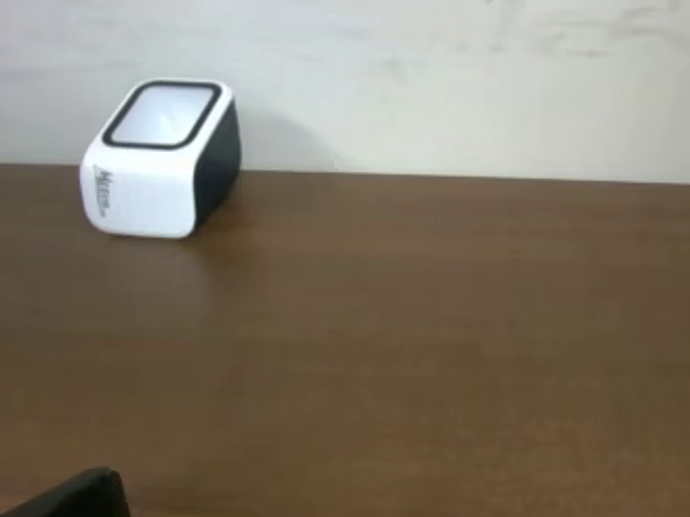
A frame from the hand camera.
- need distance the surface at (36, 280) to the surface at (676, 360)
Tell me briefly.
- Straight line: 42 centimeters.
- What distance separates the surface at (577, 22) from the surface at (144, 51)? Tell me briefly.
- Somewhere around 38 centimeters.
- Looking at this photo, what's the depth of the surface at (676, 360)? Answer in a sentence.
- It's 37 centimeters away.
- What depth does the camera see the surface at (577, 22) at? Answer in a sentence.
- I'd estimate 55 centimeters.
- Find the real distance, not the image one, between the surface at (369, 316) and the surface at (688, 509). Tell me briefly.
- ~22 centimeters
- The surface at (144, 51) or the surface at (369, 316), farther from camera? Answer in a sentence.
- I think the surface at (144, 51).
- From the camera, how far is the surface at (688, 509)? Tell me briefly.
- Somewhere near 28 centimeters.
